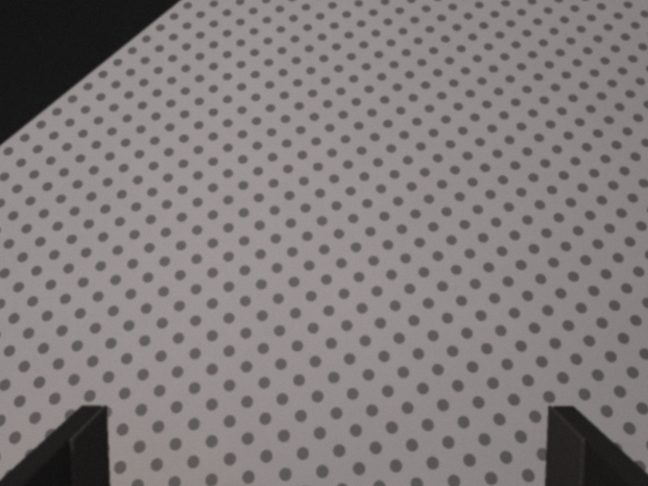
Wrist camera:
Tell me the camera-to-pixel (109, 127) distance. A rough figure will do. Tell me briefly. In camera coordinates, pixel (109, 127) has a depth of 26 centimeters.
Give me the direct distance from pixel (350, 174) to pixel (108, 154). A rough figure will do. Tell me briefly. The real-world distance between pixel (350, 174) and pixel (108, 154) is approximately 10 centimeters.
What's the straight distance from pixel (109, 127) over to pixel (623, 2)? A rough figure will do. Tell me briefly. Pixel (109, 127) and pixel (623, 2) sit about 24 centimeters from each other.
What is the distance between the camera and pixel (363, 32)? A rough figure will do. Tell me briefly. From where the picture was taken, pixel (363, 32) is about 28 centimeters away.
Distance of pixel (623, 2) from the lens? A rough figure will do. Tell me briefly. The camera sees pixel (623, 2) at a depth of 28 centimeters.
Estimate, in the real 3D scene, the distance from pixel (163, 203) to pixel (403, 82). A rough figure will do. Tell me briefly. Pixel (163, 203) and pixel (403, 82) are 12 centimeters apart.
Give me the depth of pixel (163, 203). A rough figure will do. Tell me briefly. The distance from the camera to pixel (163, 203) is 25 centimeters.
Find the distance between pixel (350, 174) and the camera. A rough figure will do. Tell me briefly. The distance between the lens and pixel (350, 174) is 25 centimeters.
